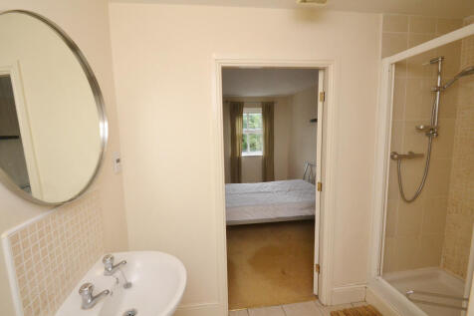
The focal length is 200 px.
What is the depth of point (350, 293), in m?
1.704
